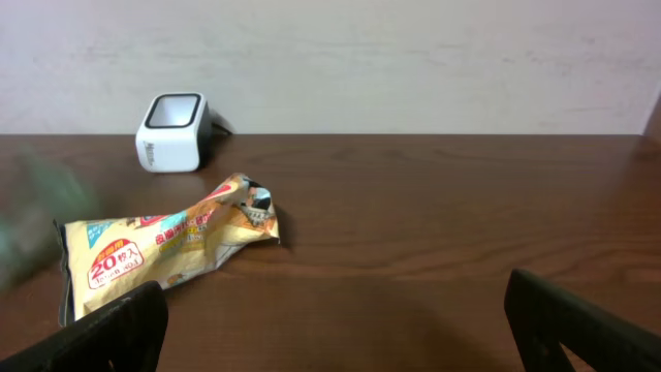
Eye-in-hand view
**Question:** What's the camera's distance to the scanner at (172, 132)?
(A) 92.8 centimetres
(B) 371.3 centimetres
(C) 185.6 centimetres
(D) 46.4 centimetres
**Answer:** D

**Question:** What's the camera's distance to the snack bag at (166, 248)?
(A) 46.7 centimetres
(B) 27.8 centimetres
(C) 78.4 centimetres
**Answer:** B

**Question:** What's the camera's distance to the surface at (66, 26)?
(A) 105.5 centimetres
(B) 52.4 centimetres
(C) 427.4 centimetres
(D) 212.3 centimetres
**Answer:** B

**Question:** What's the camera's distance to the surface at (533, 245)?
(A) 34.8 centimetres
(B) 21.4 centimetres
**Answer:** A

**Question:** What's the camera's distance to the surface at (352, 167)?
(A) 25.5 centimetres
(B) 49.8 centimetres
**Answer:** B

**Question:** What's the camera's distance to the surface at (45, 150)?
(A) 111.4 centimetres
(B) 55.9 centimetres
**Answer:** B

